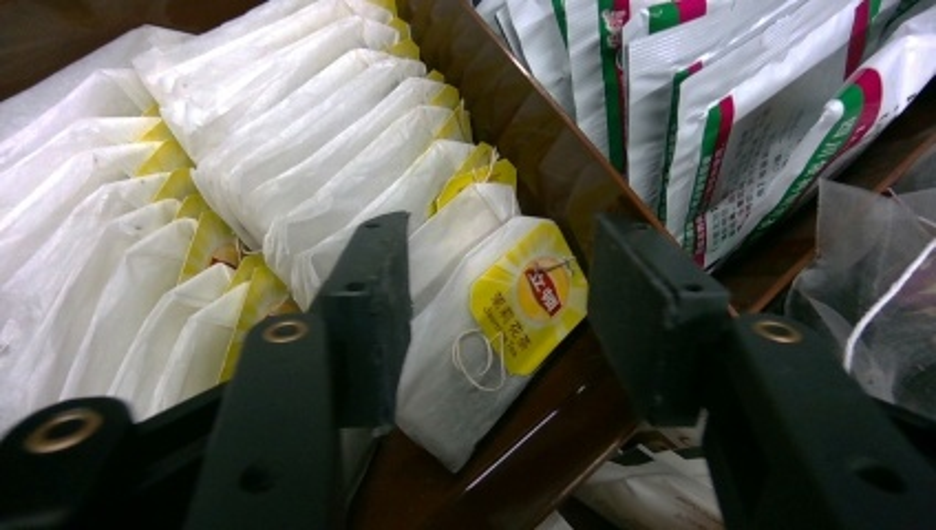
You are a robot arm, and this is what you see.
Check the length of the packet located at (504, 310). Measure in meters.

It's about 0.059 m long.

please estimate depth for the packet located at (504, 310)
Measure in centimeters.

Estimated at 11.0 cm.

